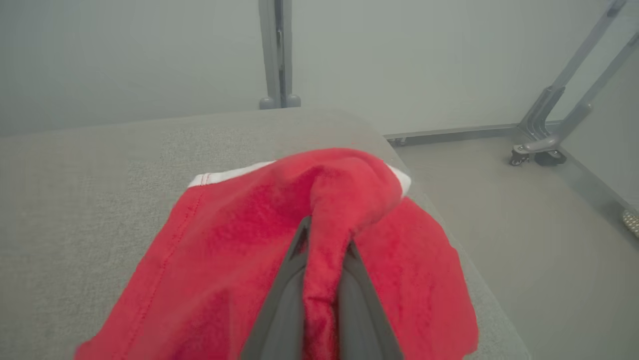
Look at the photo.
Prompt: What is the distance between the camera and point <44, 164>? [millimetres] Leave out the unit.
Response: 273

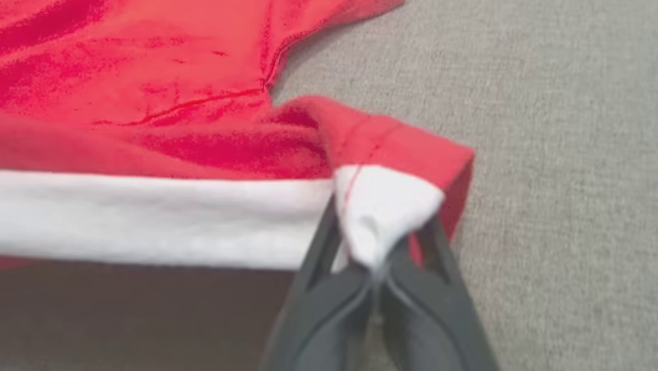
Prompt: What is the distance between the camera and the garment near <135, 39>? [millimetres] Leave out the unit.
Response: 282

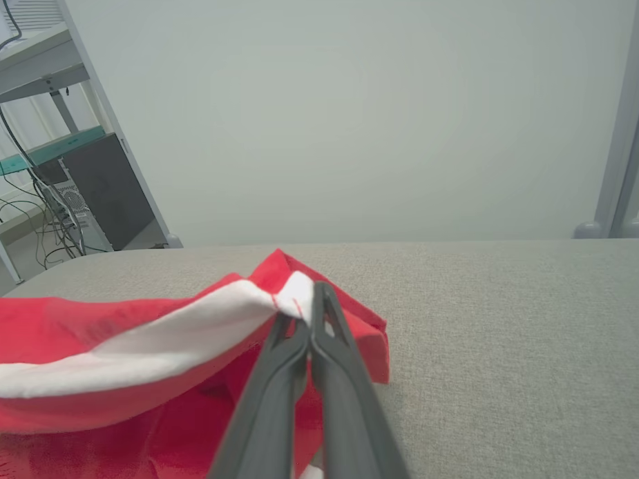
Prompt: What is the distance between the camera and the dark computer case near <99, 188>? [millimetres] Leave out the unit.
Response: 1245

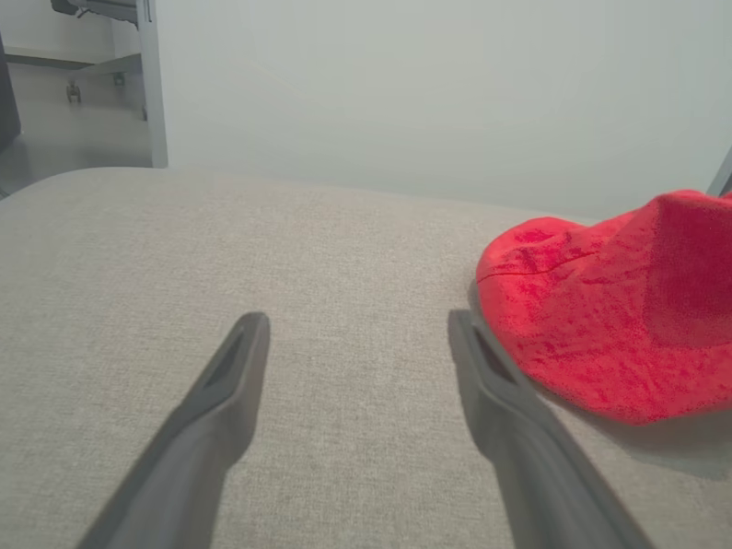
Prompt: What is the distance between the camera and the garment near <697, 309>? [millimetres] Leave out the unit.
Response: 217

